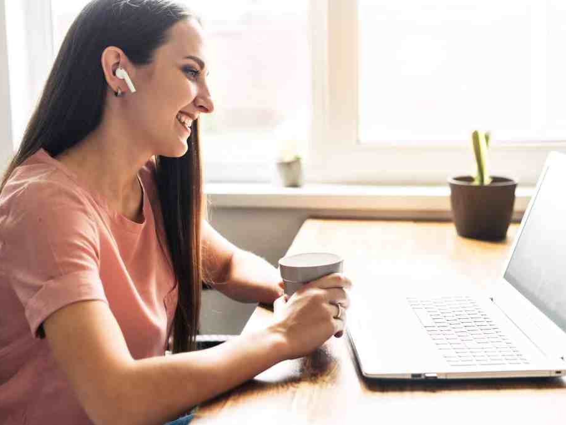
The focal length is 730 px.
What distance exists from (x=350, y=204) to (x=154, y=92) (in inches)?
35.6

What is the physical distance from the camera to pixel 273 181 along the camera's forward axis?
81.6 inches

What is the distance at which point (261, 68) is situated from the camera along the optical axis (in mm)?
2139

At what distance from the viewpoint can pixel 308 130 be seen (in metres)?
2.14

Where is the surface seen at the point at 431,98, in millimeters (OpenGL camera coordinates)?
(421, 323, -2074)

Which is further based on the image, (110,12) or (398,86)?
(398,86)

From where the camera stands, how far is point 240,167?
2192 mm

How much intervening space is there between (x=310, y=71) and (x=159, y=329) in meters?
1.12

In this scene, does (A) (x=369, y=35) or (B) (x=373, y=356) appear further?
(A) (x=369, y=35)

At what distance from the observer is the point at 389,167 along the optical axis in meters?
2.11

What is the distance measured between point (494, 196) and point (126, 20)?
3.15 ft

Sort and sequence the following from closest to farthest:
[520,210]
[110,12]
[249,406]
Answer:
[249,406] < [110,12] < [520,210]

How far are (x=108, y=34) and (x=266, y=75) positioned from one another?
1.05 metres

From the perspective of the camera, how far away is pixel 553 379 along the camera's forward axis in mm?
892

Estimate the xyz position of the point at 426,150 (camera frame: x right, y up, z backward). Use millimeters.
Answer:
(405, 177, -2074)

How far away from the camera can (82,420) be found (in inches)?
41.3

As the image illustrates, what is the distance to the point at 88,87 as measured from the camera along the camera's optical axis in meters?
1.12

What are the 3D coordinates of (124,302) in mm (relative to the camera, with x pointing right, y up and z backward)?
(-239, -137, -1112)

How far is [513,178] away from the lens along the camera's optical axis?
197 centimetres

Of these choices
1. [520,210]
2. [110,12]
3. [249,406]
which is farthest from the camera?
[520,210]

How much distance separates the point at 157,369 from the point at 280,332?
0.18m

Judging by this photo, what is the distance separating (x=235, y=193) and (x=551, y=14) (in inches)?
38.6
